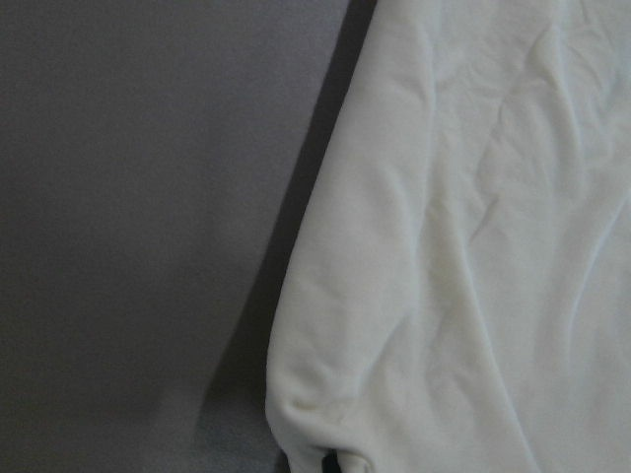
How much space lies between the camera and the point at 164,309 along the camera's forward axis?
13.8cm

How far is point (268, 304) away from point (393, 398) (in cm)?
5.8

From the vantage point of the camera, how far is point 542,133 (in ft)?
0.66

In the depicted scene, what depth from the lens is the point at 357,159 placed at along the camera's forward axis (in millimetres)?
150

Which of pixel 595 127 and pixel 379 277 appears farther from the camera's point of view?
pixel 595 127

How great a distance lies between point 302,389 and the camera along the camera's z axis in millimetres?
138

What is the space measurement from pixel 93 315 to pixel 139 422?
35 millimetres

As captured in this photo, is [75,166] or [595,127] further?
[595,127]

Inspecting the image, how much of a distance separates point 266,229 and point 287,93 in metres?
0.05

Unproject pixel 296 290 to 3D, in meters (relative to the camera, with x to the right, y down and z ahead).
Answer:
(-0.006, 0.016, 0.142)

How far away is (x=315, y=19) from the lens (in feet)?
0.51

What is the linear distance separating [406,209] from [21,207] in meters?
0.12

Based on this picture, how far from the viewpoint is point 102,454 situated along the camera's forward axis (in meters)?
0.13

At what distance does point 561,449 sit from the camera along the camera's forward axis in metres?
0.22

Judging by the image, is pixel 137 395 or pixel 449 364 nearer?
pixel 137 395

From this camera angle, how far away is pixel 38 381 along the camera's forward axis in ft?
0.41

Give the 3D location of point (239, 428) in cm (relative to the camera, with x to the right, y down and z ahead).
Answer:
(-2.5, 6.2, 15.0)

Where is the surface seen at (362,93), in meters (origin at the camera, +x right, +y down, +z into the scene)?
(0.015, -0.049, 0.153)

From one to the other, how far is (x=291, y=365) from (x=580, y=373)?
167 millimetres

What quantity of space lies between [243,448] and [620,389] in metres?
0.21

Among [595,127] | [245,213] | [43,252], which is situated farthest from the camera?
[595,127]

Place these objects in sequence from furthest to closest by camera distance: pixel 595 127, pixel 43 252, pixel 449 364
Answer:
pixel 595 127 → pixel 449 364 → pixel 43 252

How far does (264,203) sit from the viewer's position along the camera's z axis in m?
0.15
